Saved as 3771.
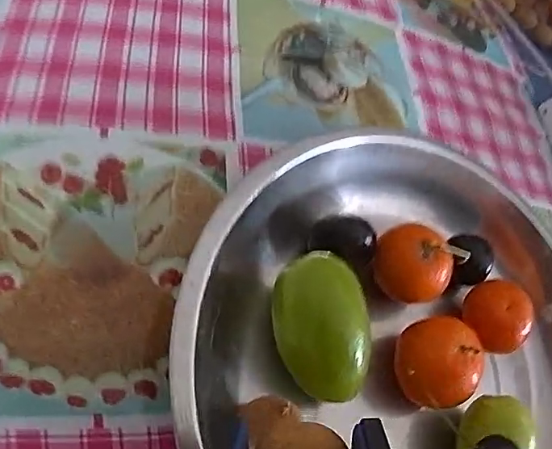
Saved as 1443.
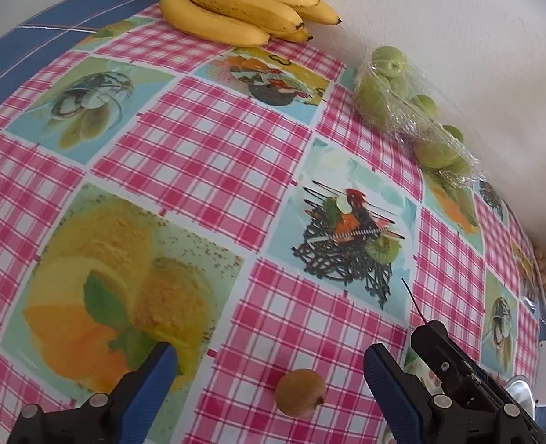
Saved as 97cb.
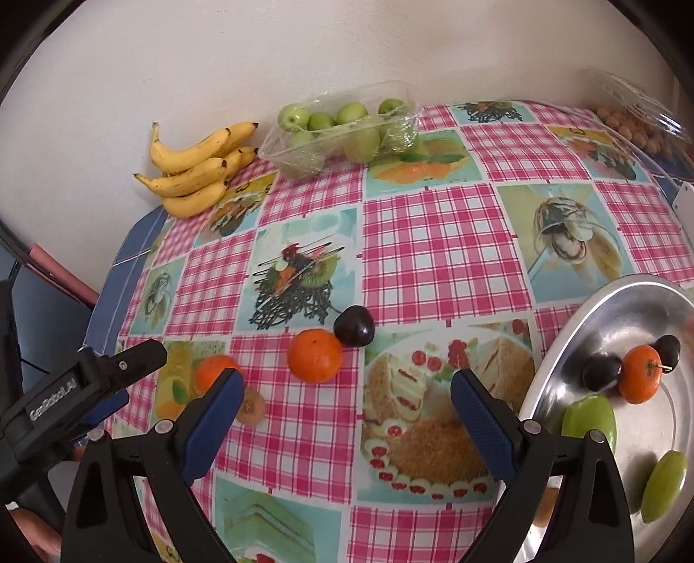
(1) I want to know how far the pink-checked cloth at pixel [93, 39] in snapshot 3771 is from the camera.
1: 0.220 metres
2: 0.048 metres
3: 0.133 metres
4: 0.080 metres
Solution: 1
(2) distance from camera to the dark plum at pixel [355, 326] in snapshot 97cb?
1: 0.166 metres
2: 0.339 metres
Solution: 1
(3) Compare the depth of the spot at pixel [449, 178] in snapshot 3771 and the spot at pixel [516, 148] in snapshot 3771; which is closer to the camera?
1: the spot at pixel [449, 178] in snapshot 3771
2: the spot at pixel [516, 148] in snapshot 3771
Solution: 1
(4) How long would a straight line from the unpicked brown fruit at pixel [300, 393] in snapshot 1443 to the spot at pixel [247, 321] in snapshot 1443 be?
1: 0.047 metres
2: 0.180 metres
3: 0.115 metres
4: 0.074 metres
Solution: 1
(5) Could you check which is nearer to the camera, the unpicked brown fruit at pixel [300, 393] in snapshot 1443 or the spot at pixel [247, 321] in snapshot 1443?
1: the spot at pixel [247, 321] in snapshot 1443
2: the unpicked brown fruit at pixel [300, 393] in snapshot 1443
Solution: 2
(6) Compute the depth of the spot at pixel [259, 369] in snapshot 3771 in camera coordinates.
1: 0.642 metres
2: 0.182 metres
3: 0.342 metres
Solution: 2
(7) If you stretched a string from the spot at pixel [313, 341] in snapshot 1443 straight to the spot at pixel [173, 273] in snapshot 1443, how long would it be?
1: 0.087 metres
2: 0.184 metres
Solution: 1
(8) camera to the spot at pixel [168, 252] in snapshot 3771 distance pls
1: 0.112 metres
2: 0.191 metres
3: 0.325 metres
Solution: 2
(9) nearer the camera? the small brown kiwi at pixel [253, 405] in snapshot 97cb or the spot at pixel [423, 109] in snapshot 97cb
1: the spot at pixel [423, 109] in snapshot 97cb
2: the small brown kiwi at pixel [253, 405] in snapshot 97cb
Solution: 2
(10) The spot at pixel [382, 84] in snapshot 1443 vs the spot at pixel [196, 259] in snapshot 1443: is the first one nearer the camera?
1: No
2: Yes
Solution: 1
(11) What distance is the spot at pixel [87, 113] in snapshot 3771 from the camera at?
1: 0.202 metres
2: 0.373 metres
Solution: 1
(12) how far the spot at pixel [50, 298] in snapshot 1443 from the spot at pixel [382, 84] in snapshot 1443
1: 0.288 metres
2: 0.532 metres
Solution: 1
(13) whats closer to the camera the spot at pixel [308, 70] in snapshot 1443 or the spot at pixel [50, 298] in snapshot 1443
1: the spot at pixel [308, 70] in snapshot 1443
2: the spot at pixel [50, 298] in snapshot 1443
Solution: 2
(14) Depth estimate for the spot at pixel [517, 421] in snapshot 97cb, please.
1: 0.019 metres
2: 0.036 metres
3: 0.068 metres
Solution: 3
